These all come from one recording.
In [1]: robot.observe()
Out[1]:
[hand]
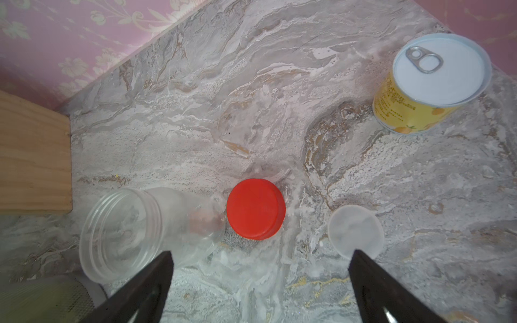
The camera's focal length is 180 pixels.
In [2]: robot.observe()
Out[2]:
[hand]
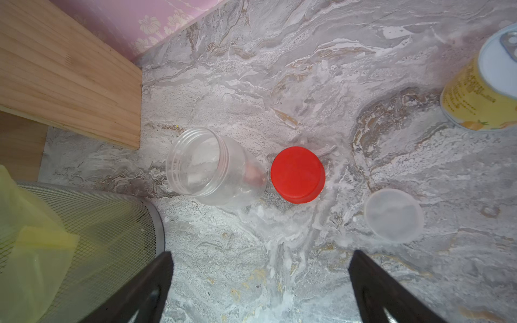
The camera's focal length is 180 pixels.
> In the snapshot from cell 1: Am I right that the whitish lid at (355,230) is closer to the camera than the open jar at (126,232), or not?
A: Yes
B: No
B: No
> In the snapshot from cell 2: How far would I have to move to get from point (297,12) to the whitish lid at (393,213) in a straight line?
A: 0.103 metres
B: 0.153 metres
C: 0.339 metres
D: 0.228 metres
C: 0.339 metres
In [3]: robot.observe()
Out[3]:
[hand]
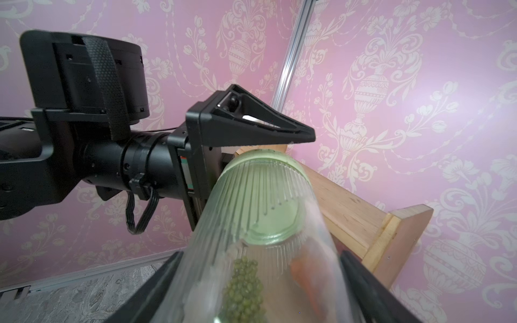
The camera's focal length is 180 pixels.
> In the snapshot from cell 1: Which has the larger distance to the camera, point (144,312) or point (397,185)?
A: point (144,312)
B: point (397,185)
B: point (397,185)
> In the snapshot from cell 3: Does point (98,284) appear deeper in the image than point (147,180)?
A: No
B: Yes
B: Yes
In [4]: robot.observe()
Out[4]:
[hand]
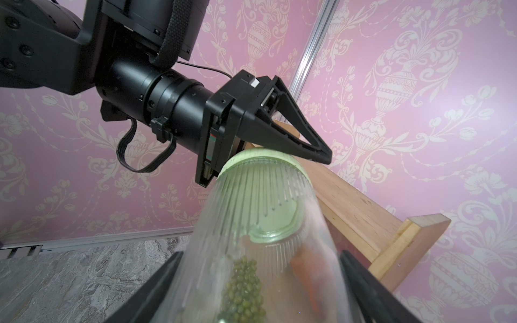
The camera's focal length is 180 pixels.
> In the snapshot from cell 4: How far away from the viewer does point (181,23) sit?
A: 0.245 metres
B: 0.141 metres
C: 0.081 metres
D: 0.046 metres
B: 0.141 metres
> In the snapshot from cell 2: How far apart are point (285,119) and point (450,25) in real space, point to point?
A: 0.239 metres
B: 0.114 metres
A: 0.239 metres
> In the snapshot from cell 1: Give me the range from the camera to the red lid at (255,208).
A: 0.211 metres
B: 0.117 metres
A: 0.211 metres
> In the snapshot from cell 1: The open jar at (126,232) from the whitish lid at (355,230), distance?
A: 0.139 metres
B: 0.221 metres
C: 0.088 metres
B: 0.221 metres
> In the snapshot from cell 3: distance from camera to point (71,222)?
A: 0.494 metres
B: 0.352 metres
A: 0.494 metres
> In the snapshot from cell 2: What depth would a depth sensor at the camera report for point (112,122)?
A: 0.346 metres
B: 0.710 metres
A: 0.346 metres
